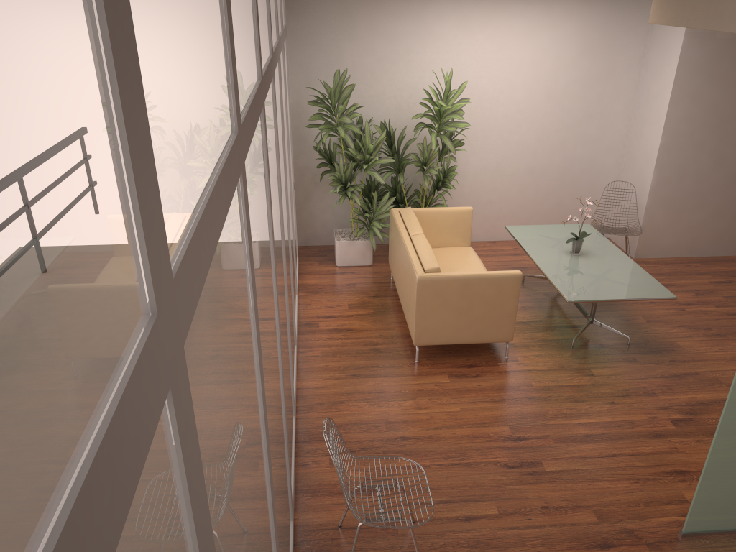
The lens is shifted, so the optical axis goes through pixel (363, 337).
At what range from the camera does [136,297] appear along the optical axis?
26.2 inches

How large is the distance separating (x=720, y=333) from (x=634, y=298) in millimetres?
1295

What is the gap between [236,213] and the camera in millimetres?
1555

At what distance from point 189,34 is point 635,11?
7.32 metres

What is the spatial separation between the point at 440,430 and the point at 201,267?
3.75 metres

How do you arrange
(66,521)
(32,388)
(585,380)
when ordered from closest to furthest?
(32,388) → (66,521) → (585,380)

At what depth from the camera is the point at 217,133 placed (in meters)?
1.29

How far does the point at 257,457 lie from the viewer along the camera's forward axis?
1852 mm

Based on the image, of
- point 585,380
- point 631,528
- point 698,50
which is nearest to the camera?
point 631,528

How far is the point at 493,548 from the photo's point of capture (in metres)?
3.63

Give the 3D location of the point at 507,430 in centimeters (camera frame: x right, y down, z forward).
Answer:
(104, 67, 460)

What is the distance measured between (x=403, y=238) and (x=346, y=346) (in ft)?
3.64

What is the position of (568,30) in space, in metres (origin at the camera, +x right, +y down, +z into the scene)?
(2.23, -3.33, 6.89)

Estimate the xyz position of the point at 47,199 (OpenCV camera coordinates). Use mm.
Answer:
(-223, -98, 449)

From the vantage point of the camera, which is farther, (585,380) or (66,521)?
(585,380)

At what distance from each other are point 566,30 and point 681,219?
8.15 ft

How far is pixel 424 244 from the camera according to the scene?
5.55 meters

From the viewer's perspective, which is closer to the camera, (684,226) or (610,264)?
(610,264)

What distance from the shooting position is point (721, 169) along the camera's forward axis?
277 inches

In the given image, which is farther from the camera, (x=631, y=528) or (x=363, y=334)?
(x=363, y=334)

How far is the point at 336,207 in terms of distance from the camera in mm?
7631

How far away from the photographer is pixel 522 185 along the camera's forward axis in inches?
303

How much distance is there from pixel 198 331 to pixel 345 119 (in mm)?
5736
